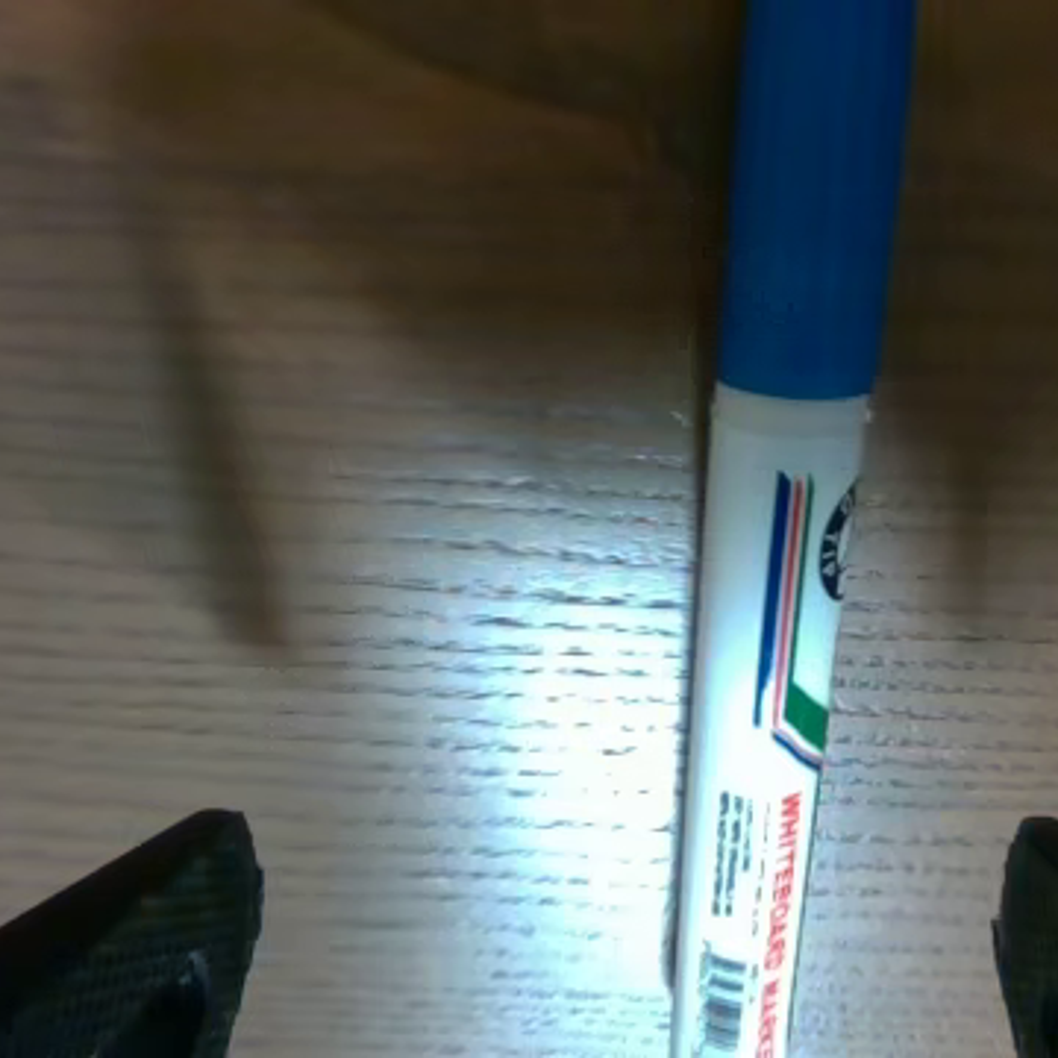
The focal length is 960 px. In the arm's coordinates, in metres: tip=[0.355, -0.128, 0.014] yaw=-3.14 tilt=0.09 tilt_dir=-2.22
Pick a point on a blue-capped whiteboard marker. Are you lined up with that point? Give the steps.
Blue-capped whiteboard marker: at (745, 789)
Spot straight below the gripper: (601, 746)
Error right in the image ≈ 0.014 m
Error up in the image ≈ 0.006 m (as if seen from straight overhead; perspective puts the point's pixel below the landing spot)
Image right, in the arm's axes = (cos(yaw), sin(yaw)) = (cos(-3.14), sin(-3.14)) = (-1.000, -0.002)
Image up, in the arm's axes = (-sin(yaw), cos(yaw)) = (0.002, -1.000)
Move = error right × image right + error up × image up = 0.014 × (-1.000, -0.002) + 0.006 × (0.002, -1.000) = (-0.014, -0.006) m
New position = tip + move = (0.355, -0.128) + (-0.014, -0.006) = (0.341, -0.134) m
Length of the move = √((-0.014)² + (-0.006)²) = 0.015 m
Lined up (within 0.02 m)? 0.015 < 0.02, so yes
